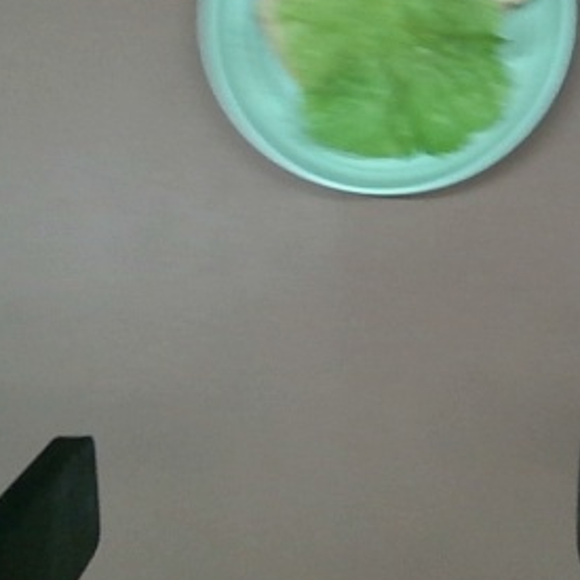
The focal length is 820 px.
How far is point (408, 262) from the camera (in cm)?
44.9
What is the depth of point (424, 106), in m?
0.437
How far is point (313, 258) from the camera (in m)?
0.454
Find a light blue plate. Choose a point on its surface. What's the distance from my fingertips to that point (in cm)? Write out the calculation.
Where the fingertips would meet: pixel (337, 489), depth ≈ 16.4 cm
Light blue plate: pixel (258, 95), depth ≈ 45.2 cm
Ahead = object depth − fingertip depth = 45.2 − 16.4 = 28.8 cm
Right of the fingertips ≈ -6.1 cm
Down from the fingertips ≈ -10.9 cm
Total distance = √(ahead² + right² + down²) = √(28.8² + (-6.1)² + (-10.9)²) = 31.4 cm
